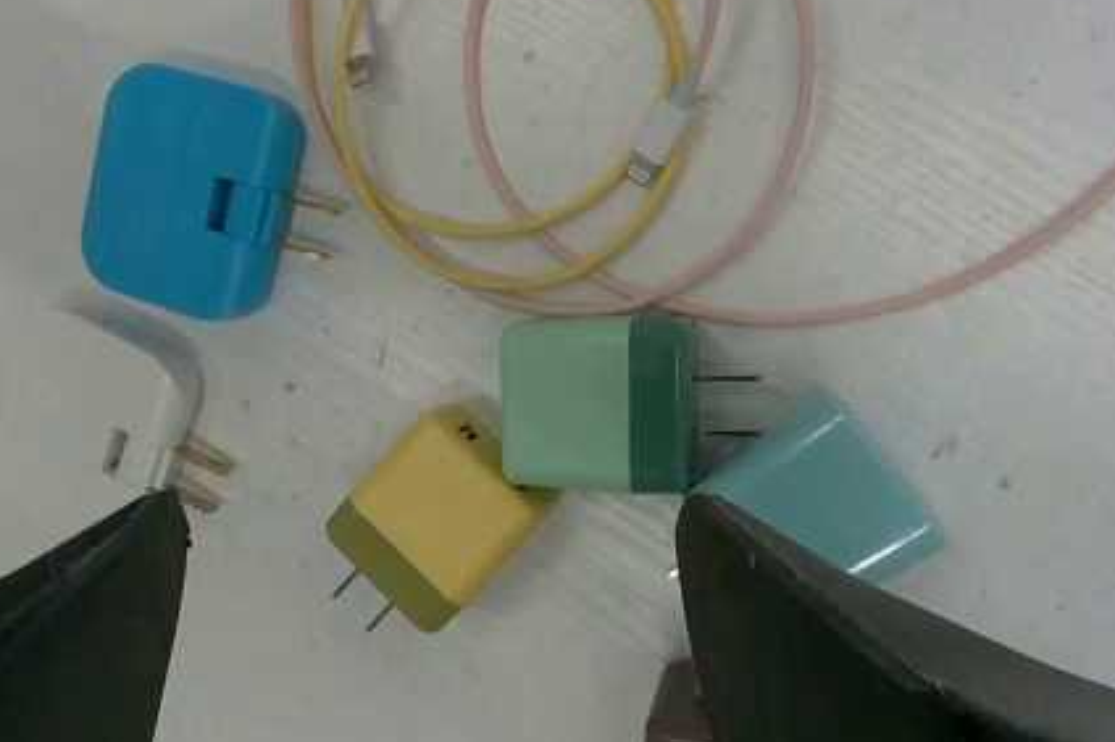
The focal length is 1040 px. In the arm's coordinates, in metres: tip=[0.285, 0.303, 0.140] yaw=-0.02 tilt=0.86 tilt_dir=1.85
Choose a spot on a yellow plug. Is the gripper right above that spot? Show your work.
Yellow plug: pixel (432, 522)
Spot straight below the gripper: (573, 444)
Offset right in the picture ≈ -0.036 m
Offset up in the picture ≈ -0.021 m
Picture right, in the arm's axes = (cos(yaw), sin(yaw)) = (cos(-0.02), sin(-0.02)) = (1.000, -0.020)
Picture up, in the arm's axes = (-sin(yaw), cos(yaw)) = (0.020, 1.000)
Move = offset right × picture right + offset up × picture up = -0.036 × (1.000, -0.020) + (-0.021) × (0.020, 1.000) = (-0.036, -0.020) m
Target = tip + move = (0.285, 0.303) + (-0.036, -0.020) = (0.249, 0.283) m
Length of the move = √((-0.036)² + (-0.020)²) = 0.041 m
Lined up (within 0.02 m)? 0.041 ≥ 0.02, so no
